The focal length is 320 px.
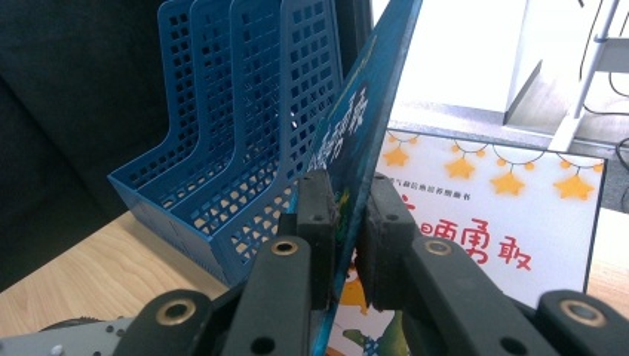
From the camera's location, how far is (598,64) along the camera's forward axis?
4.564 ft

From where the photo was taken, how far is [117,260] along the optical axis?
450mm

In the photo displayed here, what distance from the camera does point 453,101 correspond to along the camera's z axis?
186.5cm

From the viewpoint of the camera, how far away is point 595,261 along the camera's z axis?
32.9 centimetres

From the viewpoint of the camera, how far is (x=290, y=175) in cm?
39.9

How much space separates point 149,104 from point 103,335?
115.7 cm

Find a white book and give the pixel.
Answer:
[503,223]

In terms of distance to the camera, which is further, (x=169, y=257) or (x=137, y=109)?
(x=137, y=109)

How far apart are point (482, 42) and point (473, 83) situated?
213 mm

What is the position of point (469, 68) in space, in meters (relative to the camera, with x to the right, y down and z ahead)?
(0.831, -0.580, 1.713)

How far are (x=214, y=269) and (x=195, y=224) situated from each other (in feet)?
0.24

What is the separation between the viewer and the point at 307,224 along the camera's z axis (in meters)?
0.08

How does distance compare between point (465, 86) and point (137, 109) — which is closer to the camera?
point (137, 109)

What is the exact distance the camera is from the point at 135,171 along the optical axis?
488 mm

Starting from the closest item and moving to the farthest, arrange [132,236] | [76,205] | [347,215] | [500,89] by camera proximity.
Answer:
[347,215]
[132,236]
[76,205]
[500,89]

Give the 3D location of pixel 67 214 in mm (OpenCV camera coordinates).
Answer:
(-835, 125, 1084)

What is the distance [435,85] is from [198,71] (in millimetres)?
1725

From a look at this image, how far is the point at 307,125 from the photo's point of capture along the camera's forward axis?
393 mm
